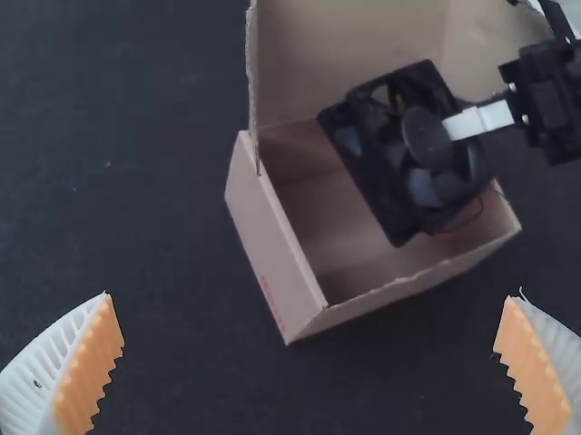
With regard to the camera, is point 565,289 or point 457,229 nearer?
point 457,229

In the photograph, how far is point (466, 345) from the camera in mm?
393

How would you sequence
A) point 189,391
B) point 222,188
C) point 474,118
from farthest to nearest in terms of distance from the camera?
point 222,188 > point 189,391 > point 474,118

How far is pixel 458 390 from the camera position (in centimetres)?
37.2

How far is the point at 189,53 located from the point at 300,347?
29.5 centimetres

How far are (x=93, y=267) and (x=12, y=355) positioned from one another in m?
0.097

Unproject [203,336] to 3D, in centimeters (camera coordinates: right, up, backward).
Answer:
(-7.7, -7.7, -33.7)

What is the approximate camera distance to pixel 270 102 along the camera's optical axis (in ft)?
1.017

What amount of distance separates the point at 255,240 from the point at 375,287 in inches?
4.21

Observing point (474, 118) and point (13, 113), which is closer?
point (474, 118)

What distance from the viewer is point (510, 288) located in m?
0.433

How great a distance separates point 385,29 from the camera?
1.028ft

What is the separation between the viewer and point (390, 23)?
12.29 inches

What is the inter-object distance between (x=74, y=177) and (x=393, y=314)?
0.913 ft

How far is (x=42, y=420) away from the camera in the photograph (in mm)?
77

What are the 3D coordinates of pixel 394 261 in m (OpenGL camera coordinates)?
(0.066, -0.028, -0.405)

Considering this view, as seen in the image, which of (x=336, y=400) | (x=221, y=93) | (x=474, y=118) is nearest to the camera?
(x=474, y=118)

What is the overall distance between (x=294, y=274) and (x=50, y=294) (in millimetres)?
183

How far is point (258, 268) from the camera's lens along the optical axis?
35.7 centimetres

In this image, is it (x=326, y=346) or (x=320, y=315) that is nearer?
(x=320, y=315)

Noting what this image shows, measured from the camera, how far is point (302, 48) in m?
0.296

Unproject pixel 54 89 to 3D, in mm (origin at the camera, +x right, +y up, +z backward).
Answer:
(-239, 127, -388)

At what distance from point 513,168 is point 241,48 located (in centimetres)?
31.5
